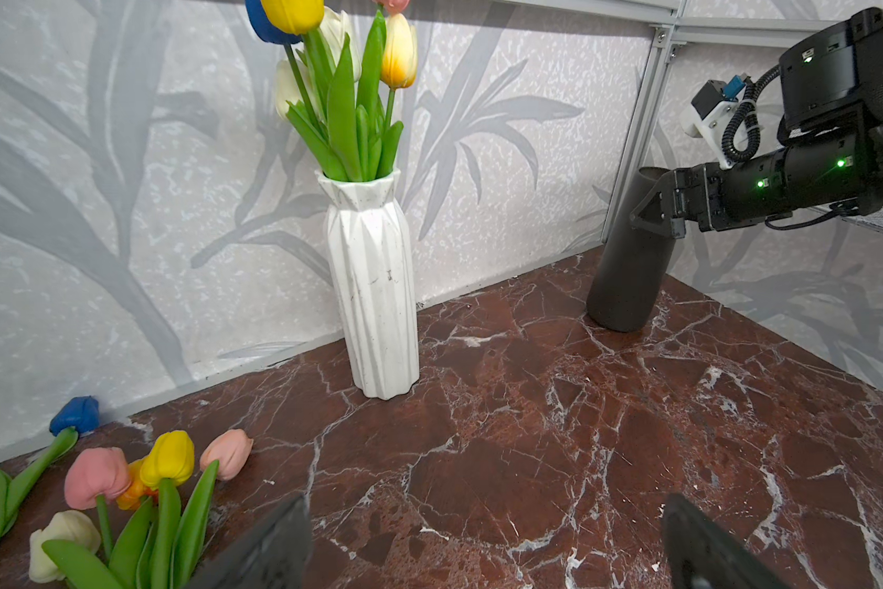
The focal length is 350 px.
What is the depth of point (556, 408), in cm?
43.5
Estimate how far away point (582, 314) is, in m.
0.583
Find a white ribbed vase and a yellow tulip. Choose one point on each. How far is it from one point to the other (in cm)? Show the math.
White ribbed vase: at (367, 226), depth ≈ 30.8 cm
Yellow tulip: at (168, 462), depth ≈ 30.0 cm
Gap across the image ≈ 25.3 cm
Depth gap = 30.8 - 30.0 = 0.8 cm
Distance = √(gap across the image² + depth gap²) = √(25.3² + 0.8²) = 25.3 cm
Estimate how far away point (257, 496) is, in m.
0.334
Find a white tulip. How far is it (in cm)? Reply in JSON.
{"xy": [70, 526], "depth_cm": 27.3}
